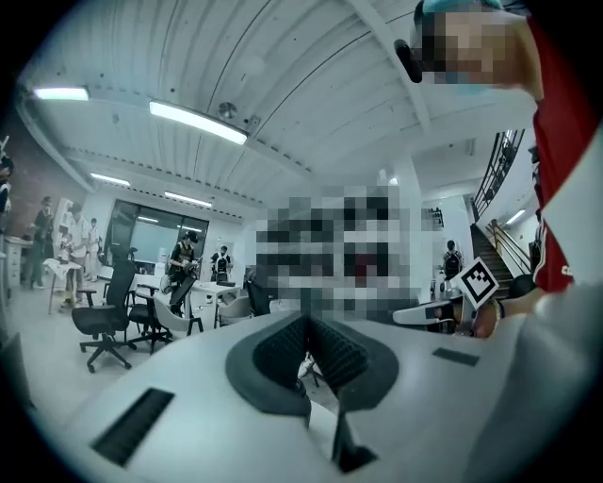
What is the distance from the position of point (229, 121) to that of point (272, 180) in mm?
1476

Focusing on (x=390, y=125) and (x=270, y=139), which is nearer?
(x=390, y=125)

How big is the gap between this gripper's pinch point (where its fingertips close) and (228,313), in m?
1.819

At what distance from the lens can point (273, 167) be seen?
94.45 inches

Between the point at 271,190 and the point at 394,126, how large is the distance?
2678mm

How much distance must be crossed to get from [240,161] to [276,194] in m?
1.271

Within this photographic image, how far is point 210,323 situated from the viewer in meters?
2.107

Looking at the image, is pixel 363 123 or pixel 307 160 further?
pixel 307 160

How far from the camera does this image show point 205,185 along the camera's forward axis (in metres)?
2.902

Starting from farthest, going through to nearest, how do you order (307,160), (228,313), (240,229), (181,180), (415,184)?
(240,229), (181,180), (307,160), (228,313), (415,184)

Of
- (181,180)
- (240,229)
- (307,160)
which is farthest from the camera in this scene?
(240,229)

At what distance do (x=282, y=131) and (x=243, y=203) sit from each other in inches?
94.02

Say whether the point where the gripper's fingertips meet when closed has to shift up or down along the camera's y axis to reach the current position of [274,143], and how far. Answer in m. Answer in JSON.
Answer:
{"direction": "up", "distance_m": 1.480}

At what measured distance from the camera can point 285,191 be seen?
125.96 inches

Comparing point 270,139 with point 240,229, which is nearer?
point 270,139

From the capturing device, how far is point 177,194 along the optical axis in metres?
2.615

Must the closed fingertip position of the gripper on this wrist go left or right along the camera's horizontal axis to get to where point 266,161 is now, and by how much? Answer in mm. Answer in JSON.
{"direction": "left", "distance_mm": 681}

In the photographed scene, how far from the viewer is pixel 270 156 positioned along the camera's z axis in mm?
1903

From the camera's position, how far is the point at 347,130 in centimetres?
155.8

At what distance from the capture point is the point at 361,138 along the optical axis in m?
1.640

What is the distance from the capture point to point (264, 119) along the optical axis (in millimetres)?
1438

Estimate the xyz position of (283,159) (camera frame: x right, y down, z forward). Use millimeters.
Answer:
(-340, -1259, 2056)

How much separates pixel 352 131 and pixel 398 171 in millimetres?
788

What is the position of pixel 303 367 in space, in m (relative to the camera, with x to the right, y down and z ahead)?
(-0.007, 0.957, 0.854)

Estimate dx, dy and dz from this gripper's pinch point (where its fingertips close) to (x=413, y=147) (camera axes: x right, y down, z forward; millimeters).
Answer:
(1359, -1218, 1238)

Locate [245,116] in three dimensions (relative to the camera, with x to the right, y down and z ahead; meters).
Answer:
(-0.740, -1.540, 1.369)

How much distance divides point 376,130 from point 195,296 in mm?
5392
